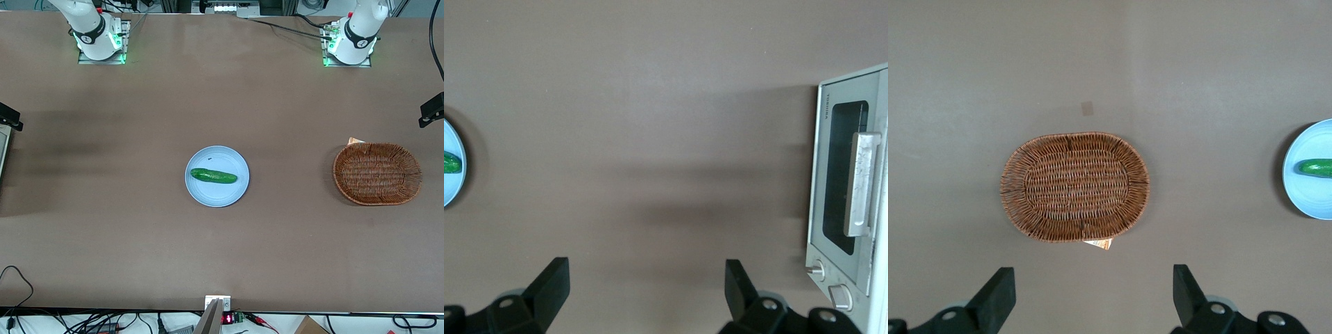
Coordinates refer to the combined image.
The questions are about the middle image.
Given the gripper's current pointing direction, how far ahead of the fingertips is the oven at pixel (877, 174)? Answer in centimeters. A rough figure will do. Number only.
17

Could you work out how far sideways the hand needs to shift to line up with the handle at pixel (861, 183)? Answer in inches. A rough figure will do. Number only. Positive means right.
+10

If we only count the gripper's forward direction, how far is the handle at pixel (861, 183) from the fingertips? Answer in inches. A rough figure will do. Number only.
7

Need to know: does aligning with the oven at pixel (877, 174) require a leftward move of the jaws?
Nope.

